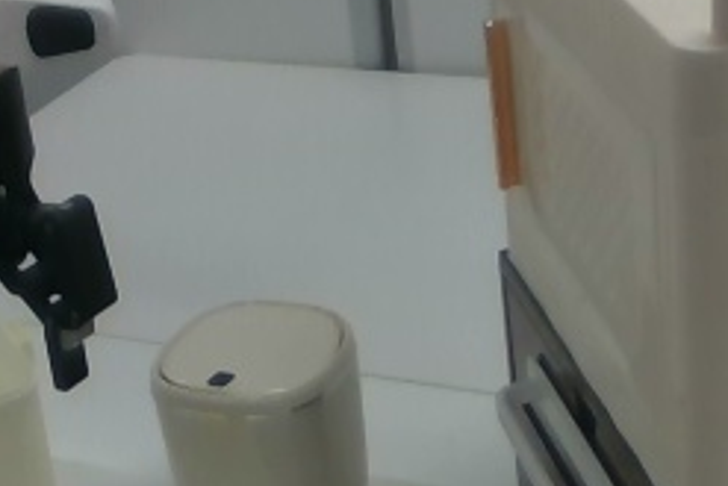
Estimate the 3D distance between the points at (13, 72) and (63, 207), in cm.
7.3
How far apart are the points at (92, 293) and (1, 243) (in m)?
0.051
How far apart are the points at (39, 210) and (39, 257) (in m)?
0.044
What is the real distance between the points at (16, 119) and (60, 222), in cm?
5.6
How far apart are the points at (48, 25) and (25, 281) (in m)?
0.128
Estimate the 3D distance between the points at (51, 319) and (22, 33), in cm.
14.3
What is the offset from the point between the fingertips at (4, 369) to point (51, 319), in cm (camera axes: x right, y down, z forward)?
3.4, -2.2, -5.7
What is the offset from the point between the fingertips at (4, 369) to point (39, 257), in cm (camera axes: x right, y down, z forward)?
2.5, -5.5, -3.9
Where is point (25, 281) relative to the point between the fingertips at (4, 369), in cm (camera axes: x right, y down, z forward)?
2.2, -4.1, -6.2
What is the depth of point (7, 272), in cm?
89.2
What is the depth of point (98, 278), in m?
0.895
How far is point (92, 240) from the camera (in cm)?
88.6
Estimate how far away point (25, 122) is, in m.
0.881
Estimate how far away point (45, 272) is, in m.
0.904
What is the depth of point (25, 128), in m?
0.882
